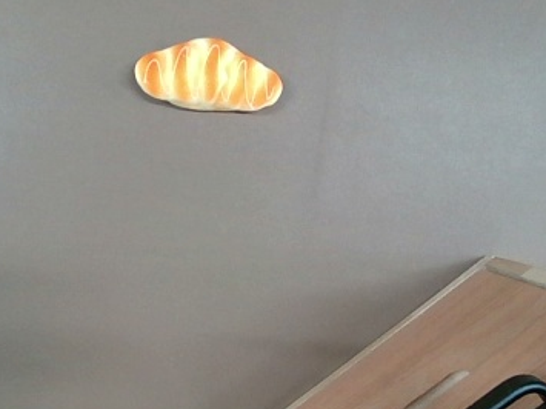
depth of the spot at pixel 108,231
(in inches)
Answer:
21.9 in
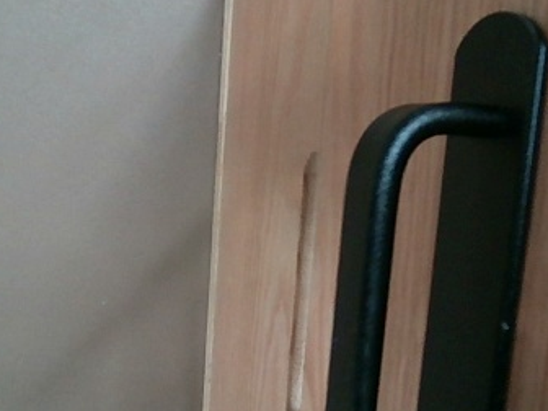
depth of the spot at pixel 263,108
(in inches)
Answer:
12.0 in
